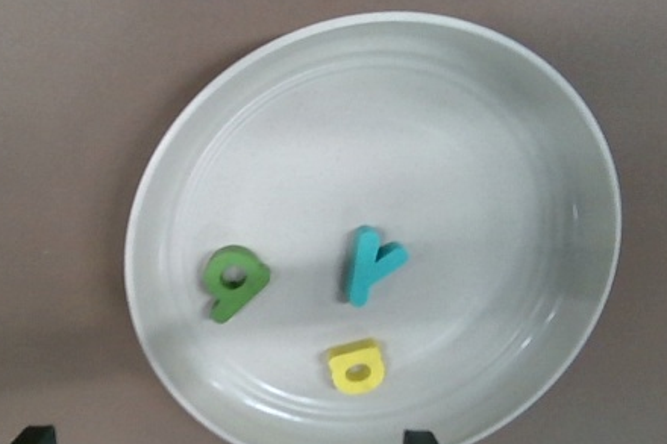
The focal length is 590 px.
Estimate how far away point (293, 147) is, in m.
0.233
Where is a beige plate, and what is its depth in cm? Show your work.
Location: (499, 135)
Opposite edges: (131, 311), (616, 171)
Size in pixels = √((616 - 131)² + (311 - 171)²) = 505 px
Real size ≈ 19.5 cm
Depth = focal length × real size / size in pixels = 590 × 19.5 / 505 = 22.8 cm
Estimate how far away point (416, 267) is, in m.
0.256
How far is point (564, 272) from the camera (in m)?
0.250
